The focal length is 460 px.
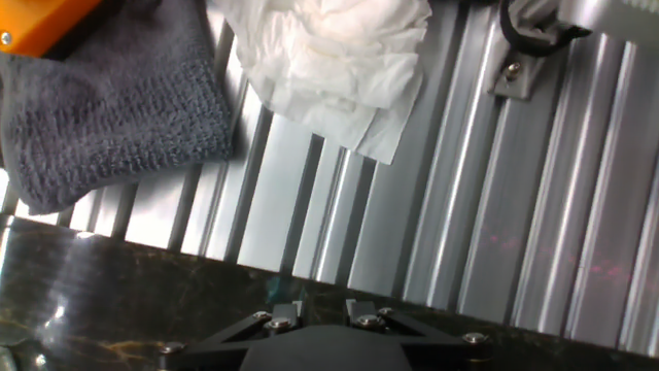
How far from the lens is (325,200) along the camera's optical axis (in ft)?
1.080

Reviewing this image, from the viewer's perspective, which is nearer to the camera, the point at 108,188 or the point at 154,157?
the point at 154,157

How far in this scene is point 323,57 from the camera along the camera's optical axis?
310mm

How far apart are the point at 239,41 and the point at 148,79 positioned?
0.210 feet

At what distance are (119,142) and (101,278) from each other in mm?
104

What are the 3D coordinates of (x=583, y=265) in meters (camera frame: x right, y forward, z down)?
(0.176, 0.329, 0.059)

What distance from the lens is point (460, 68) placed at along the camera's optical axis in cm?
33.4

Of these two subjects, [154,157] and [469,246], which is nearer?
[154,157]

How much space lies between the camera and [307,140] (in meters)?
0.330

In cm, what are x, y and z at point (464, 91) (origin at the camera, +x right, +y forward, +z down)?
(9.5, 33.3, -6.4)

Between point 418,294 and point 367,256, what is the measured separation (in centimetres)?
4.5

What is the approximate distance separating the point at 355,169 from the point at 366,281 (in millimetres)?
79

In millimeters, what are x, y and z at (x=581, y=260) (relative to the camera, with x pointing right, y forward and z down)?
(175, 329, 56)

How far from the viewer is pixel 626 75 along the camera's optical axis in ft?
1.097

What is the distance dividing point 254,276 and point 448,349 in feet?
0.734

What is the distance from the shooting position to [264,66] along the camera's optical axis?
32.0 cm

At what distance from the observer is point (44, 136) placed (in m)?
0.285

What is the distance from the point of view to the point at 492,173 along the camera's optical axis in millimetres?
331

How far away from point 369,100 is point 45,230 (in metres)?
0.241

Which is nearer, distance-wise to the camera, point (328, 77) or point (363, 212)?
point (328, 77)

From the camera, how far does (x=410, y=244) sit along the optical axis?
12.94 inches
